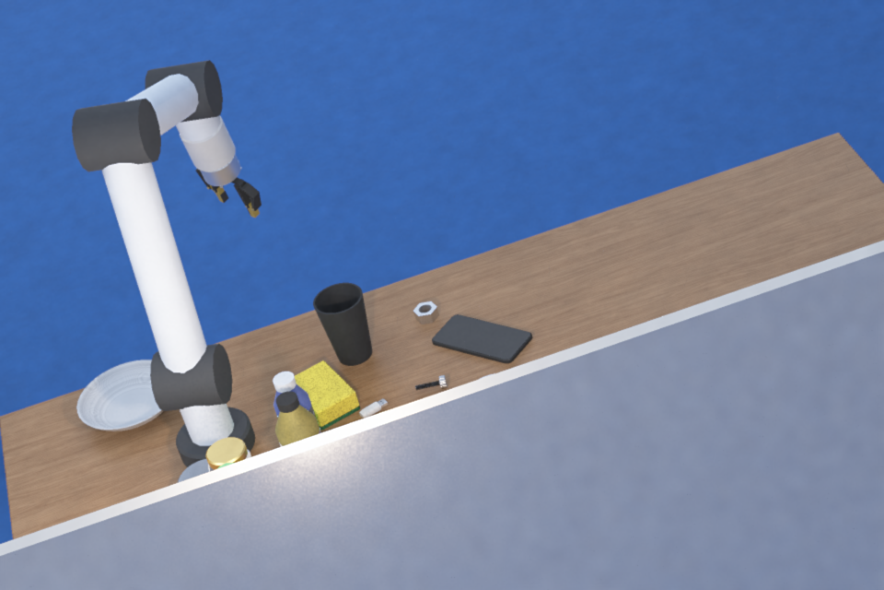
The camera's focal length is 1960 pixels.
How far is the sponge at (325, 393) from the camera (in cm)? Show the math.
Actual size ~ 5.8 cm
Endpoints: (310, 401), (345, 383)
Size in the image = sqrt((345 - 310)**2 + (401 - 383)**2) = 39 px
Distance = focal length * actual size / size in the image = 1960 * 5.8 / 39 = 291.5 cm
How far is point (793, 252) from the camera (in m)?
2.93
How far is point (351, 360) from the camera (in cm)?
293.6
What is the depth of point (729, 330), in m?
2.31
